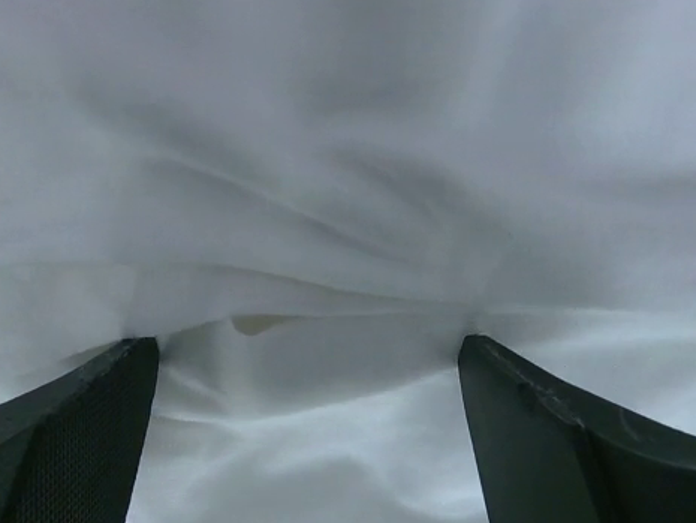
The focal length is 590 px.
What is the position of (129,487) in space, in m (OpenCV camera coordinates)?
(-0.048, 0.050, 0.126)

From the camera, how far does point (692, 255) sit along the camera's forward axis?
14.4 cm

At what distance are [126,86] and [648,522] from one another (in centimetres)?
11.4

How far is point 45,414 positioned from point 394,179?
82mm

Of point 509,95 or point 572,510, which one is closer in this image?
point 572,510

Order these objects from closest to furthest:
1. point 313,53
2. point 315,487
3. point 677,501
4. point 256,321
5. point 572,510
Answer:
1. point 677,501
2. point 572,510
3. point 313,53
4. point 256,321
5. point 315,487

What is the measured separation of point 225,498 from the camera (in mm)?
170

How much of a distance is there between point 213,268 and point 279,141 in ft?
0.111

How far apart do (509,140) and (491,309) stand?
42 millimetres

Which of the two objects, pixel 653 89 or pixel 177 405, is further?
pixel 177 405

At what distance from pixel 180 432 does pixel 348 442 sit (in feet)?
0.153

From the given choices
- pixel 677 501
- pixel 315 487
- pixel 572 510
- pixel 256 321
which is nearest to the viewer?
pixel 677 501

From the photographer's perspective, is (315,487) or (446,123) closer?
(446,123)

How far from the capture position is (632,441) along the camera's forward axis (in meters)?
0.083

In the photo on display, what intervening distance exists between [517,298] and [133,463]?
98 mm

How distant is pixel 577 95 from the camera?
12.7 cm

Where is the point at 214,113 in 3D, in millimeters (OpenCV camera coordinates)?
(-28, -31, 121)

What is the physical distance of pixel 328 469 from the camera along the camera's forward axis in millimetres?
167

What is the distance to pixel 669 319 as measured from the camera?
0.151m

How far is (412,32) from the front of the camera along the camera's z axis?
11.8 centimetres

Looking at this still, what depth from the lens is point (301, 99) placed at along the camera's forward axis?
0.121 m

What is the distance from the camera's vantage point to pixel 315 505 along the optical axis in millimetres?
173

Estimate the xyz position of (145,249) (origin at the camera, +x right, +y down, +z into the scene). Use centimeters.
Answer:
(-4.6, -0.3, 13.2)
